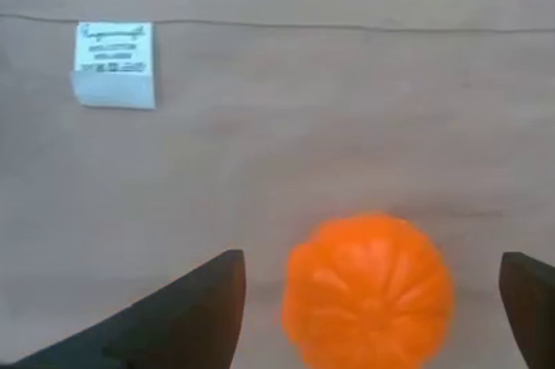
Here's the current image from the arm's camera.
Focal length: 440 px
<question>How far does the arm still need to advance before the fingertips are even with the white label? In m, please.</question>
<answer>0.055 m</answer>
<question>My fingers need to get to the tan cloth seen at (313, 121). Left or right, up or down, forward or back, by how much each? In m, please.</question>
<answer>left 0.020 m; up 0.029 m; forward 0.055 m</answer>
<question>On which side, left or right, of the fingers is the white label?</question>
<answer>left</answer>
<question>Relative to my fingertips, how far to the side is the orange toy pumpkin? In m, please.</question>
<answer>left 0.003 m</answer>
